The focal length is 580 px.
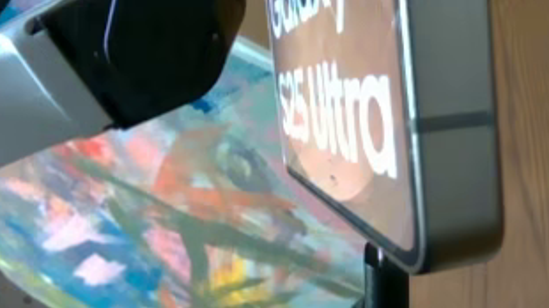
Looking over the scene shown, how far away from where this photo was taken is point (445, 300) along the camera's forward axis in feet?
1.660

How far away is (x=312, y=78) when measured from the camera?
87 mm

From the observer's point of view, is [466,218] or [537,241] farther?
[537,241]

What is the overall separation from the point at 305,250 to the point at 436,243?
117.4 centimetres

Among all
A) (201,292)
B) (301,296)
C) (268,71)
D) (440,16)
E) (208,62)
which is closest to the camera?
(440,16)

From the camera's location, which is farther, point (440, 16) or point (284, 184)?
point (284, 184)

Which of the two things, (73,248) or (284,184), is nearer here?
(284,184)

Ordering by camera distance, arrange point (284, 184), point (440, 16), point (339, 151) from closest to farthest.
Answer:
point (440, 16) → point (339, 151) → point (284, 184)

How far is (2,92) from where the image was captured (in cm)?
26.4

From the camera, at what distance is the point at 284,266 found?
49.77 inches

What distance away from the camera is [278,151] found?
3.378 ft

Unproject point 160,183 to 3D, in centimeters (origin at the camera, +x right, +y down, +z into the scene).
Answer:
(-21.4, 5.6, 116.3)

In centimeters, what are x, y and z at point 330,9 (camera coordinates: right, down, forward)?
(0.7, -1.8, 7.1)

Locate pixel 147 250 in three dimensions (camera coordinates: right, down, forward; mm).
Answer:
(-271, 213, 1332)

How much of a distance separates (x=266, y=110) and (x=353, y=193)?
0.901 m

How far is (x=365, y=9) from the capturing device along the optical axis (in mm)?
57

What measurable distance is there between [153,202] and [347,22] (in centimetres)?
117.9

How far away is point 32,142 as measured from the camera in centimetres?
28.0

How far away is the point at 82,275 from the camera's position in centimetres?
145.7

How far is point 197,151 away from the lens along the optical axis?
3.537 ft

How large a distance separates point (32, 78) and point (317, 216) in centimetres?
89.8

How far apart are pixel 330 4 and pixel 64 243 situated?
1.408 meters

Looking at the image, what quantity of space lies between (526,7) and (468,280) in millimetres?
323
